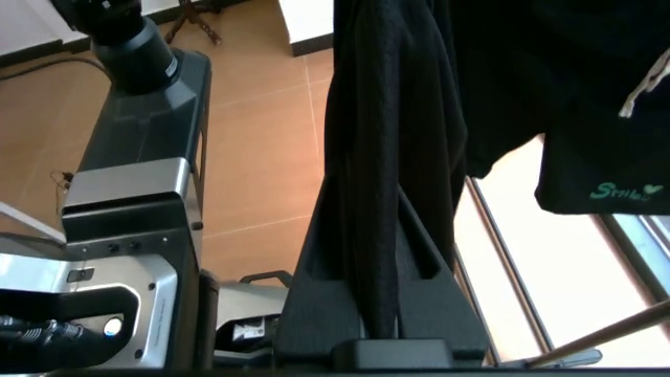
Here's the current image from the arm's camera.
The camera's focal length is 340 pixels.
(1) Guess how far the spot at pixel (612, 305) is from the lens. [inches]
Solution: 41.5
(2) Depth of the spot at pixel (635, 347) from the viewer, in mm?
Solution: 988
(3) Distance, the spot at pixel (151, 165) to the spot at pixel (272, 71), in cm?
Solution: 170.9
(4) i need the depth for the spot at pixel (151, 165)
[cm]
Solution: 39.8
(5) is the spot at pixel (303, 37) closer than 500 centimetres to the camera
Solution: Yes
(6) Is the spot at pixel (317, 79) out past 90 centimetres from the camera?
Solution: Yes
